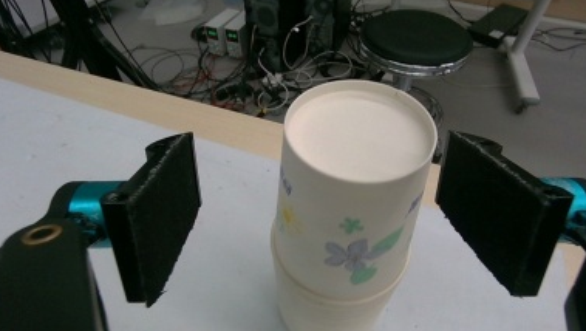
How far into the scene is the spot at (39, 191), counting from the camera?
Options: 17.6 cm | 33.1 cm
33.1 cm
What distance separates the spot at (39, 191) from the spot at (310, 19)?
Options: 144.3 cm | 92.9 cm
144.3 cm
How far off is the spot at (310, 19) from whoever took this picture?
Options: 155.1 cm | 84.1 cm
155.1 cm
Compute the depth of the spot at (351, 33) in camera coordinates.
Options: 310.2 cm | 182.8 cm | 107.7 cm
182.8 cm
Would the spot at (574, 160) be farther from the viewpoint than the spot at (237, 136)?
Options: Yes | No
Yes
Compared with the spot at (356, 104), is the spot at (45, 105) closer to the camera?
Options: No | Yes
No
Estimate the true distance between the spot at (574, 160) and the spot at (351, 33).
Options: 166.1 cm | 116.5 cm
116.5 cm
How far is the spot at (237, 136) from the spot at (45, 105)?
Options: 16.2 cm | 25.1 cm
25.1 cm
